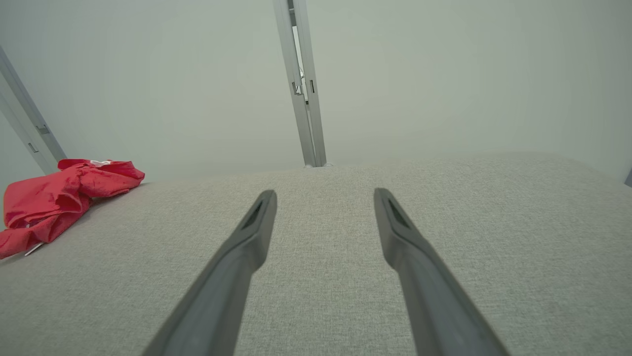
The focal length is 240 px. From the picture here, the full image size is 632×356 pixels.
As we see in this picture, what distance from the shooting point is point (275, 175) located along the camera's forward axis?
0.481m

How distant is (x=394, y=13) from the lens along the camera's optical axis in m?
0.587

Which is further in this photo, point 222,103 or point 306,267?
point 222,103

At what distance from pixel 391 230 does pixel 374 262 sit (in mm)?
187

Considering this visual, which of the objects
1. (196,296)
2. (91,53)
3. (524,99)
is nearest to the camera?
(196,296)

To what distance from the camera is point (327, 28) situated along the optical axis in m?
0.623

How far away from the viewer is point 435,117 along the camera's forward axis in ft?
2.266

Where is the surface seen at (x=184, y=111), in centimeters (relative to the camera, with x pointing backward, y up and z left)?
(-78.5, 21.3, 42.3)

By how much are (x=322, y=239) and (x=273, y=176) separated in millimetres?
218

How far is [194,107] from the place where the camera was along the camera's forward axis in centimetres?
77.2

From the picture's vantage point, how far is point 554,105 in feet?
2.071

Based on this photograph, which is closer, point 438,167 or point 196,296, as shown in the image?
point 196,296

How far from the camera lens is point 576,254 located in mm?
230

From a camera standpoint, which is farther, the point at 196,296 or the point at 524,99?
the point at 524,99

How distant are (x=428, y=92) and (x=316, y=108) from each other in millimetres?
313

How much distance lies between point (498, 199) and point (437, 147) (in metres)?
0.446

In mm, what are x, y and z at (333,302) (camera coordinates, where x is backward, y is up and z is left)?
(-224, -115, -17)

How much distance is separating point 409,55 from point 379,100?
0.131 m

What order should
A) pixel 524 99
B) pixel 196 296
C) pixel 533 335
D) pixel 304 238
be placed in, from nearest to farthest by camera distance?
1. pixel 196 296
2. pixel 533 335
3. pixel 304 238
4. pixel 524 99

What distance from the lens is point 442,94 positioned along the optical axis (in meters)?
0.659

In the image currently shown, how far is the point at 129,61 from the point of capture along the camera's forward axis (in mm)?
730

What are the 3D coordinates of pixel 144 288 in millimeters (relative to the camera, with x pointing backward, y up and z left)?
(-269, -124, 191)

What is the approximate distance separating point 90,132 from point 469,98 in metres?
1.268
